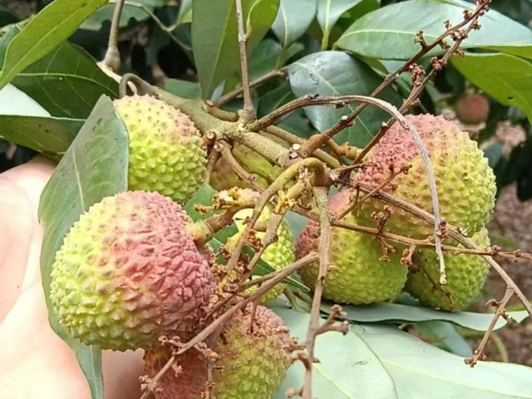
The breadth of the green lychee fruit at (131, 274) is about 0.033 m.
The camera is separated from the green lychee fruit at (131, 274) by 0.251 m.
